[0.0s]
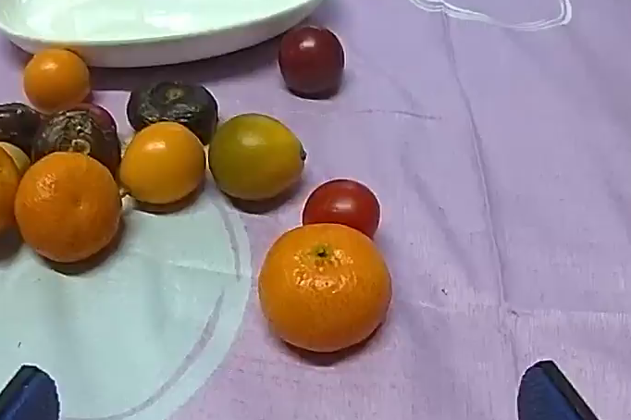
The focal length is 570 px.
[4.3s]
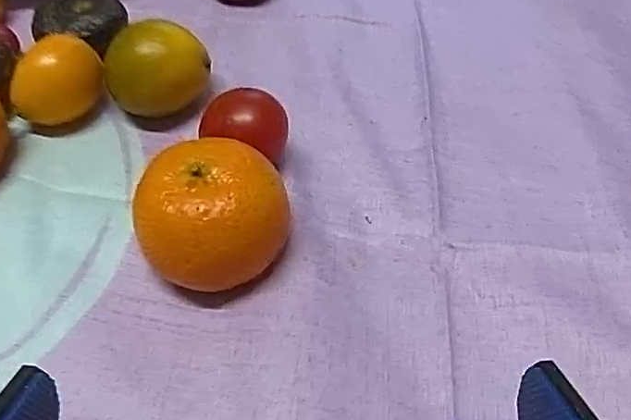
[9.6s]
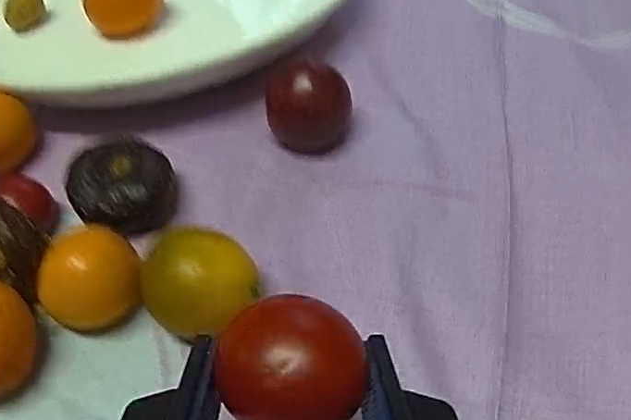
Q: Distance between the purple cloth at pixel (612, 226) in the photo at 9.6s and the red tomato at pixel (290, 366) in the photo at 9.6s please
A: About 7.0in
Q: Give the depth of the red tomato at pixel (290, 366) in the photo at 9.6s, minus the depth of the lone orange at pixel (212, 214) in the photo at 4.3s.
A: -1.7in
